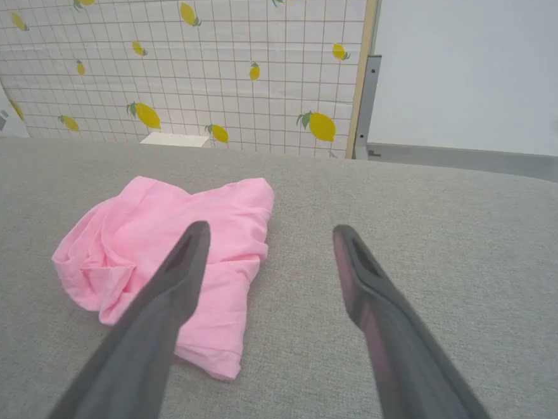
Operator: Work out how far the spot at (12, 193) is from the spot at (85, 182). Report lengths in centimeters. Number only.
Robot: 9.6
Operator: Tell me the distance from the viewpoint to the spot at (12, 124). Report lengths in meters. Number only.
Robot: 1.179
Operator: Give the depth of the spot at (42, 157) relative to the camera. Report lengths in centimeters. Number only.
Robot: 48.3
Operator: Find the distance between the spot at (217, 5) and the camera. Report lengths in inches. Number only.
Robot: 31.7
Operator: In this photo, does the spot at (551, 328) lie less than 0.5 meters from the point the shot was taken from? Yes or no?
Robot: Yes.
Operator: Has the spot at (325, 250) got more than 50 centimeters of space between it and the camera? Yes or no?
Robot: No.
